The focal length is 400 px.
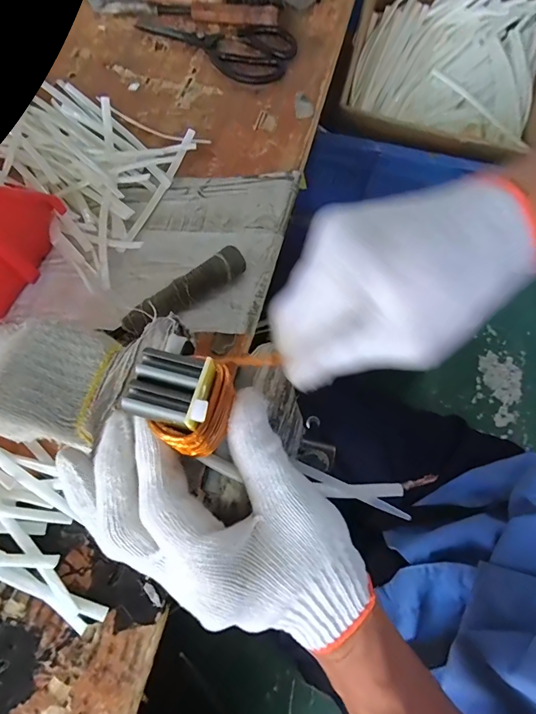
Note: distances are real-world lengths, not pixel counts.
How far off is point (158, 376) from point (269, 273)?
0.26 metres

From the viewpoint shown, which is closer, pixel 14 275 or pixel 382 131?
pixel 14 275

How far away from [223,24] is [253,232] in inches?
15.51

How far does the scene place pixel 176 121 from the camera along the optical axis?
0.51 meters

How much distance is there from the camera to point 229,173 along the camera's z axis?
1.569ft

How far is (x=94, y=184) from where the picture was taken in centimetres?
42.9

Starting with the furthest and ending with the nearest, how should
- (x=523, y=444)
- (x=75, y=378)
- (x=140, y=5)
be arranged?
(x=523, y=444)
(x=140, y=5)
(x=75, y=378)

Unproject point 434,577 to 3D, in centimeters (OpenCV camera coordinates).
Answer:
(15.9, 21.1, 38.4)

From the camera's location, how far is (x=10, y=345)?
0.870 feet

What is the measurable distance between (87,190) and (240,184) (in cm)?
16.9

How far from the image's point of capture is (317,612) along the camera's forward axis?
205 millimetres

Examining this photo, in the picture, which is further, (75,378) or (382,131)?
(382,131)

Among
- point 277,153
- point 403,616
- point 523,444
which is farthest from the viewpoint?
point 523,444

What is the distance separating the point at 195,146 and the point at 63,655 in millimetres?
494

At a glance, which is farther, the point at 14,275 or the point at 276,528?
the point at 14,275

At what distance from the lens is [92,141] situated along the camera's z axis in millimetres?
467

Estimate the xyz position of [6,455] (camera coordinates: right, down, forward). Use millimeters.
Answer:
(-209, 79, 321)

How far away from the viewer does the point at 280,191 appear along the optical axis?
18.07 inches

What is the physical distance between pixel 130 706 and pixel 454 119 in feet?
3.08

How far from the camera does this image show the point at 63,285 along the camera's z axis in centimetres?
40.7

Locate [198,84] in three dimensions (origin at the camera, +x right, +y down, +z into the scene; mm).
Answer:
(-93, -367, 540)

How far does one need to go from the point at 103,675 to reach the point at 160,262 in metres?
0.35

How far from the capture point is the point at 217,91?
20.87 inches
